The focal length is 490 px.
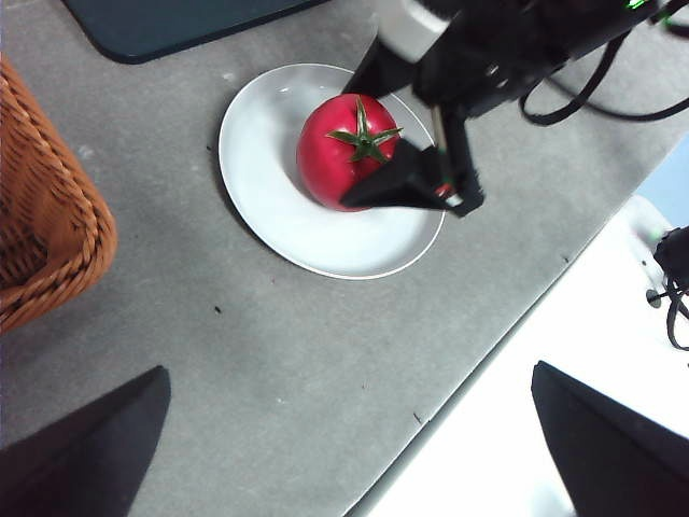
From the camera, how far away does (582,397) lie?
0.099 metres

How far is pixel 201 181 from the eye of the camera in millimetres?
353

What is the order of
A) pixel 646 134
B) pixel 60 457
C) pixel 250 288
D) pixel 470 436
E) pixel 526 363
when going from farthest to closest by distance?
pixel 646 134 → pixel 526 363 → pixel 470 436 → pixel 250 288 → pixel 60 457

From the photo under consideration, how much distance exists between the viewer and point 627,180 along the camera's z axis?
0.540m

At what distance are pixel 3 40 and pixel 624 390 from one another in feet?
1.832

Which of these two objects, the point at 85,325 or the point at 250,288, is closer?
the point at 85,325

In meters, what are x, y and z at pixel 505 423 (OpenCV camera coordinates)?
(0.118, 0.127, 0.379)

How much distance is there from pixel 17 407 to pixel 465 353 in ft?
0.976

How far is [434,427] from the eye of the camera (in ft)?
1.168

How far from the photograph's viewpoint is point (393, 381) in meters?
0.356

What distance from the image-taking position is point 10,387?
0.884ft

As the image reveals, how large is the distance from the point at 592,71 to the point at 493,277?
1.098 feet

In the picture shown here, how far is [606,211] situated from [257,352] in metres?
0.390

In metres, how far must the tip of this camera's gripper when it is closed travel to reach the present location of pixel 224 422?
0.211

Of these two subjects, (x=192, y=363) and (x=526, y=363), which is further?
(x=526, y=363)

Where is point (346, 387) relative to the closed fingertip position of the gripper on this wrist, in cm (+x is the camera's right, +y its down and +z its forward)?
(-0.5, 6.0, 21.8)

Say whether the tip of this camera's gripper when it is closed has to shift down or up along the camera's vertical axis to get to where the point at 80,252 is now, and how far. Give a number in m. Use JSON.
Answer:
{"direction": "up", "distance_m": 0.033}

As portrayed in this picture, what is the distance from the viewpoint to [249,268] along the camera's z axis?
0.344 m

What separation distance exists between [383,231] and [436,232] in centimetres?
4.4

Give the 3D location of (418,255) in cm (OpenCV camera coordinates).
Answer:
(5.2, -0.3, 38.5)

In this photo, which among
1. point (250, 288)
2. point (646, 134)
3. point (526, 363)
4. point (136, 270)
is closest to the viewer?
point (136, 270)

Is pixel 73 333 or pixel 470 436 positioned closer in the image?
pixel 73 333

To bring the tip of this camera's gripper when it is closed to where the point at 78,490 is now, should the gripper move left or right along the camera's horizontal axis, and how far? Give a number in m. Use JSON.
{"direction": "left", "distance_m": 0.050}

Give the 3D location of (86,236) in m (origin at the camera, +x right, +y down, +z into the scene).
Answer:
(-0.135, -0.012, 0.249)

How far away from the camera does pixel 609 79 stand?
0.596 metres

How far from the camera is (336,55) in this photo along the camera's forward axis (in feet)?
1.457

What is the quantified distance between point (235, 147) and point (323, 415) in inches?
7.97
